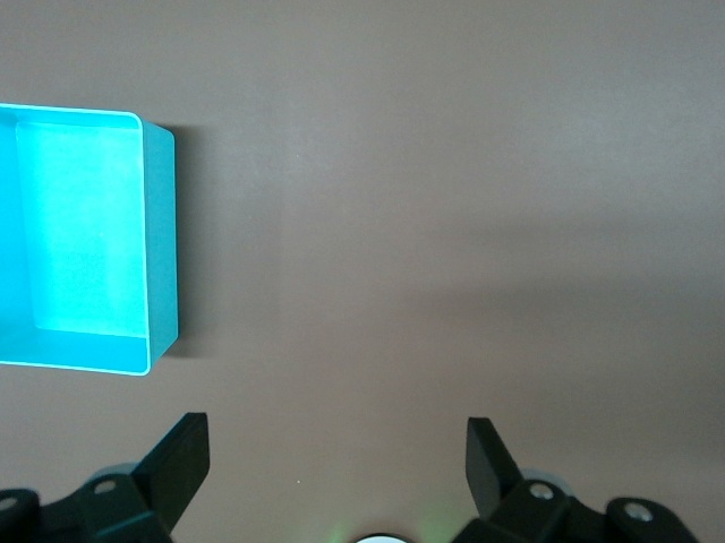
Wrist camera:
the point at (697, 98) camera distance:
0.558 metres
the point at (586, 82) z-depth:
0.558 metres
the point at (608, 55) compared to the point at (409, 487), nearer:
the point at (608, 55)
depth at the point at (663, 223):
0.591 metres
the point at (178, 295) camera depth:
0.639 metres
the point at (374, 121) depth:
0.579 metres
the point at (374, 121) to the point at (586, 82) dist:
0.276 metres
